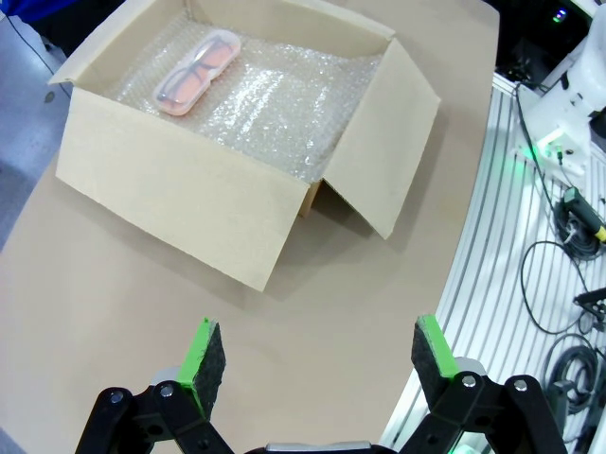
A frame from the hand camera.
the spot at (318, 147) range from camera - 440 mm
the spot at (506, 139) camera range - 685 mm
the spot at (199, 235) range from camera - 366 mm
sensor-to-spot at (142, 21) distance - 409 mm
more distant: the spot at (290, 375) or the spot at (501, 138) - The spot at (501, 138)
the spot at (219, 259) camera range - 370 mm
